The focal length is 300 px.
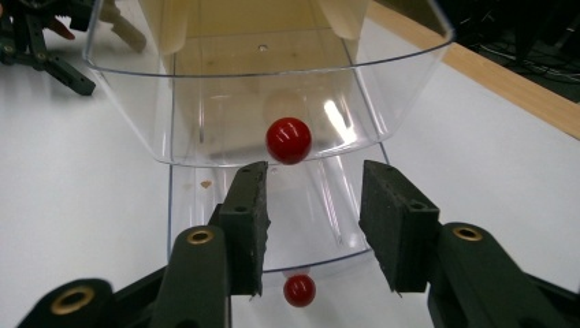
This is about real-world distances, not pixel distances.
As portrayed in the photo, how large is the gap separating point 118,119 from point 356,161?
0.760 feet

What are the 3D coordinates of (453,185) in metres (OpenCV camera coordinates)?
(0.135, 0.018, 0.244)

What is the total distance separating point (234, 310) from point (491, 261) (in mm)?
157

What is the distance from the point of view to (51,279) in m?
0.189

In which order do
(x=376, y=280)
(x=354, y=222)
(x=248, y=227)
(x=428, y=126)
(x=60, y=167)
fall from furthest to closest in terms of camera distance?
(x=428, y=126) → (x=60, y=167) → (x=354, y=222) → (x=376, y=280) → (x=248, y=227)

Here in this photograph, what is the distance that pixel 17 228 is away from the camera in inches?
8.34

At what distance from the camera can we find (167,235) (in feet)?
0.692

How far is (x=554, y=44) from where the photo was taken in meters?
1.774

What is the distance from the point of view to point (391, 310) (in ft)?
0.594

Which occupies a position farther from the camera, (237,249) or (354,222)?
(354,222)

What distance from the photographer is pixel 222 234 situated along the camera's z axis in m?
0.071

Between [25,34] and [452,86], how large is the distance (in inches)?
17.49

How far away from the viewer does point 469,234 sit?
0.070m

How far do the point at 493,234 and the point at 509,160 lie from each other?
3.39 inches

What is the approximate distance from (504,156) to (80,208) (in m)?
0.357

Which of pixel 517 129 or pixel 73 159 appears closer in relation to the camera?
pixel 73 159

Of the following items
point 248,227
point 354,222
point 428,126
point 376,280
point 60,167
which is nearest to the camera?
point 248,227

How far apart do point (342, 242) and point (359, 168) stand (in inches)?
2.78

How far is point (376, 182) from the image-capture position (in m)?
0.090

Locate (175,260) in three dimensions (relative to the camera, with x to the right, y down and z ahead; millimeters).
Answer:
(-24, 20, 63)

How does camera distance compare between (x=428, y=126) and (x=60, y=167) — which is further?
(x=428, y=126)

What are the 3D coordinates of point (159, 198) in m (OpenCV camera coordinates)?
(-0.101, 0.027, 0.231)

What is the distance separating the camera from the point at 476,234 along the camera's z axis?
0.069m
